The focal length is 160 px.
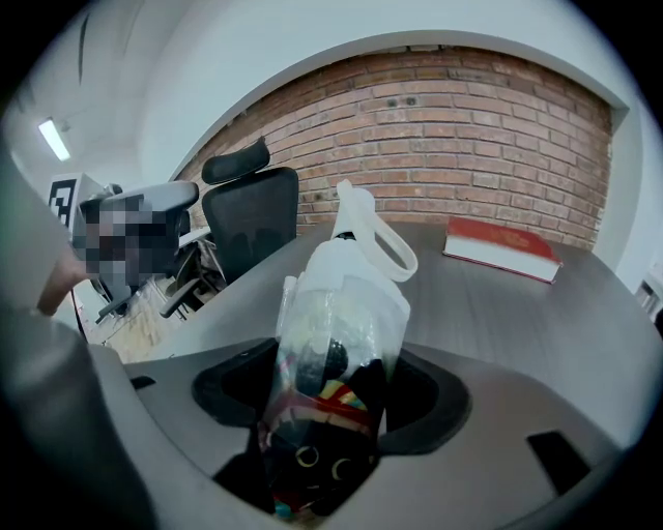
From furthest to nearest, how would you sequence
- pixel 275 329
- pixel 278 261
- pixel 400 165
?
pixel 400 165 > pixel 278 261 > pixel 275 329

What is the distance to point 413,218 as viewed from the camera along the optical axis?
0.62 metres

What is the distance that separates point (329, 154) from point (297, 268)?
576 millimetres

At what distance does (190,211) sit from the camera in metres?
1.53

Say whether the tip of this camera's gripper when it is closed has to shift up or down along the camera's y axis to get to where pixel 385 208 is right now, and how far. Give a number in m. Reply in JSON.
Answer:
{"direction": "up", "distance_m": 0.300}

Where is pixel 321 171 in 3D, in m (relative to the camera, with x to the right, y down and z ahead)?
(-0.052, -0.445, 0.681)

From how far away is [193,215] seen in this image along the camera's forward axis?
5.032ft

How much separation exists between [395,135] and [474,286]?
0.60 meters

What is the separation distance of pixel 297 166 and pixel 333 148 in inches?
8.34

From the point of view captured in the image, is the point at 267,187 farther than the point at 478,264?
Yes

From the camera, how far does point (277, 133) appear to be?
25.69 inches

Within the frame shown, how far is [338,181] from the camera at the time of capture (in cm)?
67.7

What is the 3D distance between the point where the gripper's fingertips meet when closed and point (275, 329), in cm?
14.2

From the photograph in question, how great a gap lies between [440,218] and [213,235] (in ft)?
3.56

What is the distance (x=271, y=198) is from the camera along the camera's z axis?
0.63 metres

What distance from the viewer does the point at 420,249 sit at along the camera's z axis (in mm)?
349

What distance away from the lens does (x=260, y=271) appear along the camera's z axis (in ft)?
1.23

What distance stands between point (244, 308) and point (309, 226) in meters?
0.69

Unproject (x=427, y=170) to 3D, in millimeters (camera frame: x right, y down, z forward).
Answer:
(367, -364, 497)

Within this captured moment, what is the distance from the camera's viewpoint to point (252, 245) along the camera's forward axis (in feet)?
2.32

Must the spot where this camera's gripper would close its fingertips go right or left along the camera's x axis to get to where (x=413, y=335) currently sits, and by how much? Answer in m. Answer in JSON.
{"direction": "right", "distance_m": 0.109}

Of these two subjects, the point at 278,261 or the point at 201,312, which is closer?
the point at 201,312

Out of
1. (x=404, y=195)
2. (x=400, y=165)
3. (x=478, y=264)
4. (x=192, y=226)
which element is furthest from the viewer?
(x=192, y=226)

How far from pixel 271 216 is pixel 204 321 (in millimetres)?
527

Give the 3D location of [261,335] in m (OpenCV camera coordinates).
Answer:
(-0.104, 0.106, 0.207)

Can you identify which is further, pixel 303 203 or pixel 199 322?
pixel 303 203

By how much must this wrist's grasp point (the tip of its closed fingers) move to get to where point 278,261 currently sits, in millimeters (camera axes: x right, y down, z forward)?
(-139, -61, 301)
